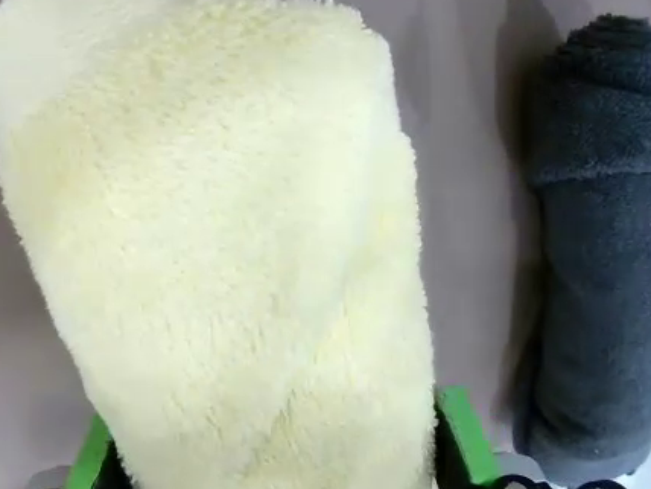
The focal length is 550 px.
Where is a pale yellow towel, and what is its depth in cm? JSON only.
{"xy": [230, 276], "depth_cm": 8.6}
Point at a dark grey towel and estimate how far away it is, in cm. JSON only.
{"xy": [618, 261], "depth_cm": 17.3}
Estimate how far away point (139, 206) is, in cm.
8.0
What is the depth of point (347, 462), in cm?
10.2
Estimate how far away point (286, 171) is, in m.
0.08
